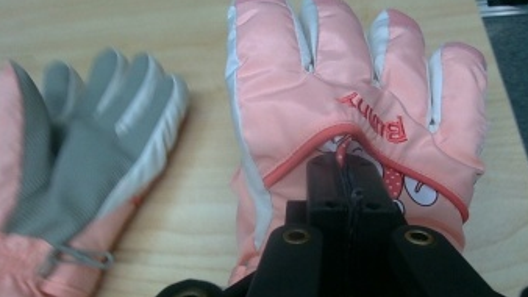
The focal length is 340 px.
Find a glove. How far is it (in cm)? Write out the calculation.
Location: (338, 91)
Edge pixels: (236, 134), (485, 126)
Apparent span = sqrt((485 - 236)^2 + (134 - 126)^2) = 249 px
True span ≈ 9.4 cm
Depth = focal length * true span / apparent span = 340 * 9.4 / 249 = 12.8 cm
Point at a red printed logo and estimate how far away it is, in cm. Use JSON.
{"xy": [388, 128], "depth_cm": 12.3}
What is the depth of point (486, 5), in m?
1.127
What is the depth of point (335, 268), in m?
0.081
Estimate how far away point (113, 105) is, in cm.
22.0
